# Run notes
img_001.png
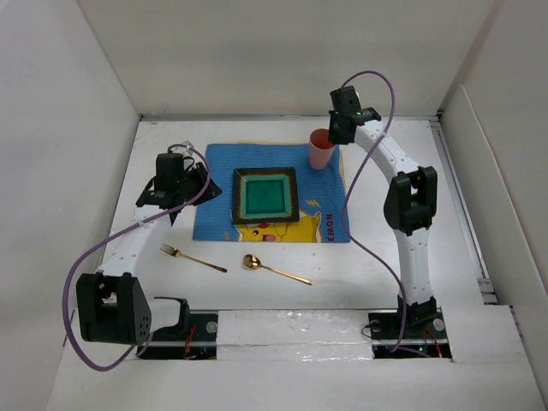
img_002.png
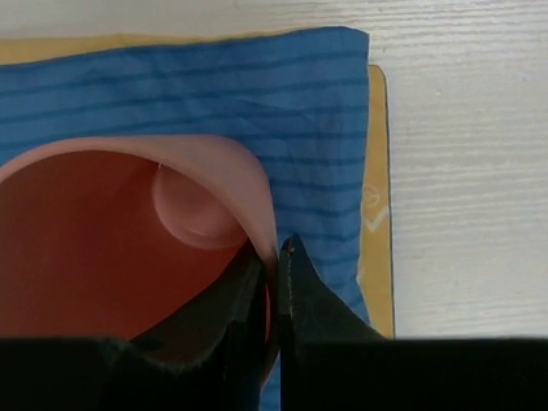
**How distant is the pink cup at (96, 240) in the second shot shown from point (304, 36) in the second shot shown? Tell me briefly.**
My estimate is 118 mm.

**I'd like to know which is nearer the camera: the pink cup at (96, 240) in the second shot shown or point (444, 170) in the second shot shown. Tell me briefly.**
That would be the pink cup at (96, 240) in the second shot shown.

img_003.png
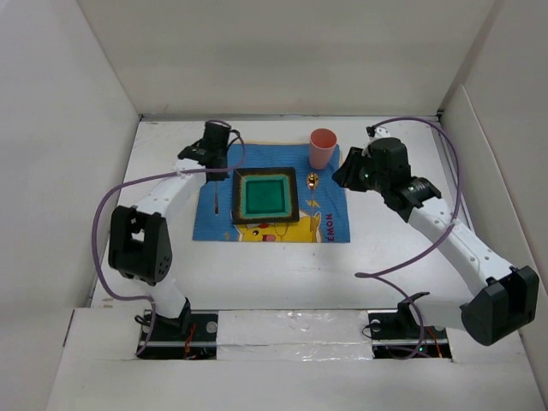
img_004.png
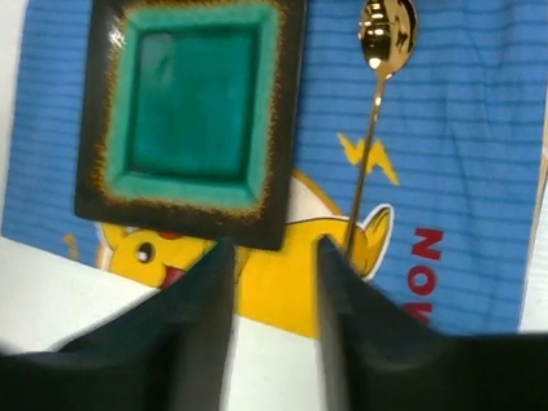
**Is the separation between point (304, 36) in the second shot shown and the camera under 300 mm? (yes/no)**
yes

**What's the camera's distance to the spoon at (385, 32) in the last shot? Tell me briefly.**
Its depth is about 324 mm.

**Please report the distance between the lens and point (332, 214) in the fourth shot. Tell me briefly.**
Estimated at 358 mm.

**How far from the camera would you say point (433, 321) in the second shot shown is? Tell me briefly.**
Roughly 262 mm.

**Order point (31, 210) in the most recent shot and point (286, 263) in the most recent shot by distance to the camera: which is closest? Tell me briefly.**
Point (286, 263) in the most recent shot, by the look of it.

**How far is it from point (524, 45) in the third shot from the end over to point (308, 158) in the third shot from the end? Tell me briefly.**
Roughly 113 mm in a straight line.

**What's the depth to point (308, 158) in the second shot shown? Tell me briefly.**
Looks like 232 mm.

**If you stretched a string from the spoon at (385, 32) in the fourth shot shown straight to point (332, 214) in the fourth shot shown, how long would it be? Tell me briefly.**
~126 mm

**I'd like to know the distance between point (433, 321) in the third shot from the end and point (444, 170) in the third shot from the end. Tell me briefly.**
Around 79 mm, point to point.

